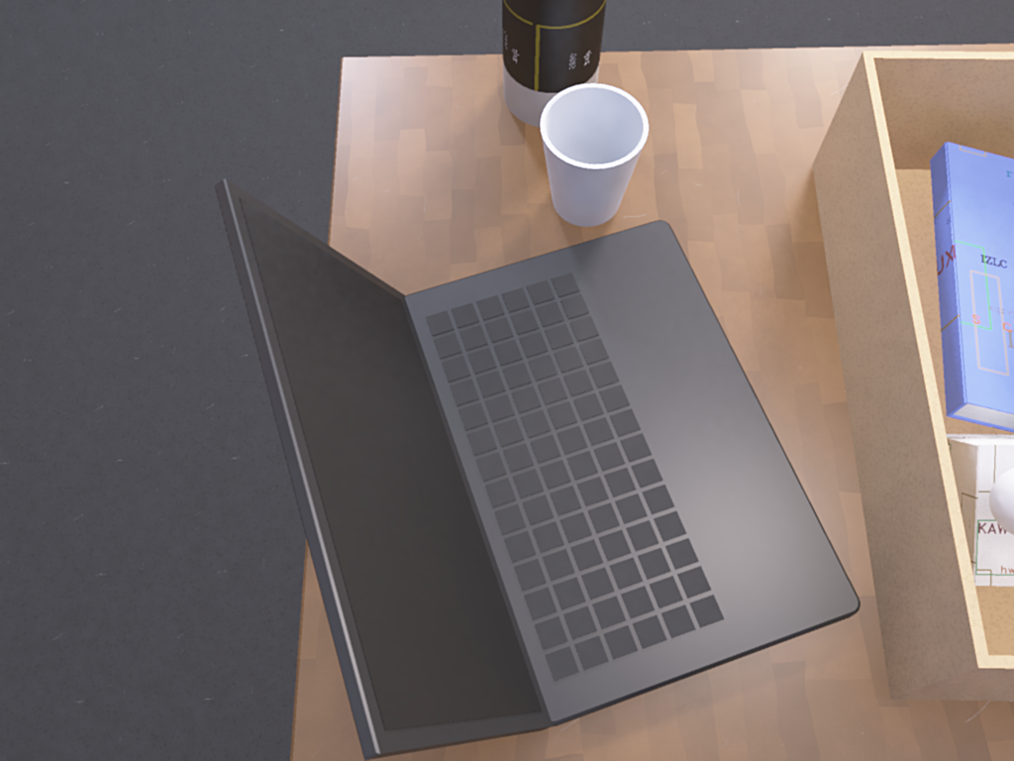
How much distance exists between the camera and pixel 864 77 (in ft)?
2.069

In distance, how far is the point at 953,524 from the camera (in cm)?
49.4

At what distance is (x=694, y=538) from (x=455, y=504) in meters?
0.155

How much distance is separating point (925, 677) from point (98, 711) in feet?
3.402

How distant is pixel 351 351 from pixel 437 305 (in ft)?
0.445

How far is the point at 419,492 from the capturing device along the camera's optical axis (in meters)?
0.544

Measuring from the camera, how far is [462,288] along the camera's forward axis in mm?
683

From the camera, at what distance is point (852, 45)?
5.471 ft

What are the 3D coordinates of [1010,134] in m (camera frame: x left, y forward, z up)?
(-0.371, 0.698, 0.181)

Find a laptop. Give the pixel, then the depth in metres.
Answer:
[526,481], 0.619 metres

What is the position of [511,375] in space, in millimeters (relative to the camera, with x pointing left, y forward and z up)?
(-3, 652, 4)

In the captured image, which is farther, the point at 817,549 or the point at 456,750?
the point at 817,549

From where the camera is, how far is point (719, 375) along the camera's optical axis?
652mm

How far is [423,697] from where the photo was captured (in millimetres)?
441

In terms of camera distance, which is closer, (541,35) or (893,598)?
(893,598)

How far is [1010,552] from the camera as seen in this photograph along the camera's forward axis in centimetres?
54.0

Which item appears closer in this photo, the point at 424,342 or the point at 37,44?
the point at 424,342

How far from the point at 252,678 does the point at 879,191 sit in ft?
3.183
